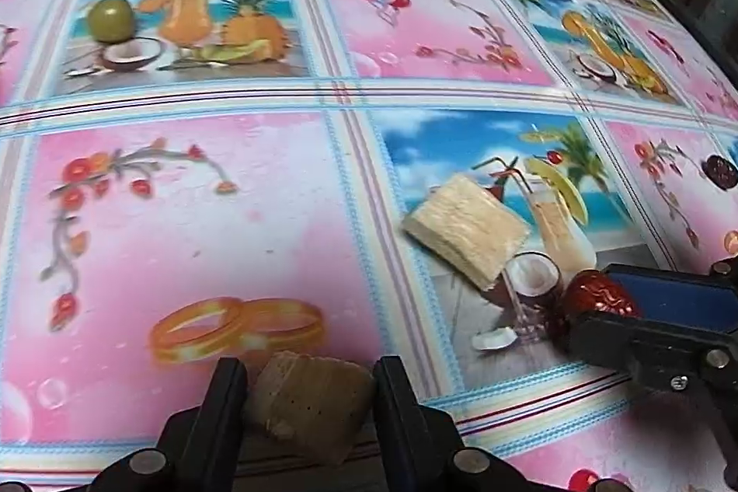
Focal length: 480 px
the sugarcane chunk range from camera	10.5 cm
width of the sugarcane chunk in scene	2.8 cm
